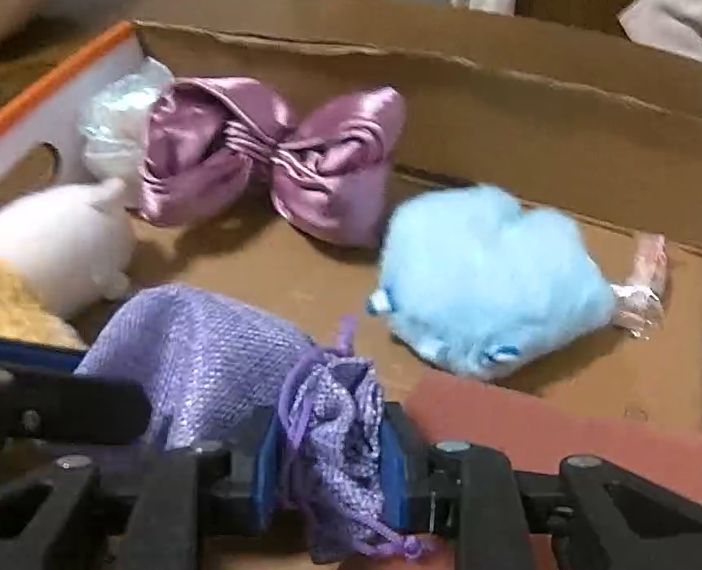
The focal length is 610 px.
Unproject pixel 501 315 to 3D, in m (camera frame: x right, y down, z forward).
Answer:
(0.050, 0.010, 0.198)

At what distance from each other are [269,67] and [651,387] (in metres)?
0.226

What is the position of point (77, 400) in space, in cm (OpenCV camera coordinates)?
(-7.0, 3.0, 14.3)

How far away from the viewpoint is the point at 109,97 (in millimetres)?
269

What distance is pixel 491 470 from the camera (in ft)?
0.310

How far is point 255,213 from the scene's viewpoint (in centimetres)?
28.5

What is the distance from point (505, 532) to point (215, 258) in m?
0.215

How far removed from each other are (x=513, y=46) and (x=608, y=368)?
27.6cm

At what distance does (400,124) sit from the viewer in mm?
244

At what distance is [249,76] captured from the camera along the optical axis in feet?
0.958

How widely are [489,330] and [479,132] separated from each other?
0.354ft

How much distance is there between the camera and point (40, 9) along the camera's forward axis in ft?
1.618

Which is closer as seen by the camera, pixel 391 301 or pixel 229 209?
pixel 391 301

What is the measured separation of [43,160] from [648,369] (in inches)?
11.22

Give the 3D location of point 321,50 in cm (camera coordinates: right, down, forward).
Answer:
(-1.3, -10.9, 26.8)

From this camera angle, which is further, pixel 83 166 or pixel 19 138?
pixel 83 166

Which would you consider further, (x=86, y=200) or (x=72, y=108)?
(x=72, y=108)

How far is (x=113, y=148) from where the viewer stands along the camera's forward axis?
26.1cm

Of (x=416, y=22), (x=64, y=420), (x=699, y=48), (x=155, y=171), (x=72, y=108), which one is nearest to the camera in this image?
(x=64, y=420)

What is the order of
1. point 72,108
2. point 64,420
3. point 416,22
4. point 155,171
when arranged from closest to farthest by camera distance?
point 64,420, point 155,171, point 72,108, point 416,22

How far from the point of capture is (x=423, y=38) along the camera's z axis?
0.414 metres

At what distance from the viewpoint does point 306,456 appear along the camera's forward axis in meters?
0.134

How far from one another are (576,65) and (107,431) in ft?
1.232
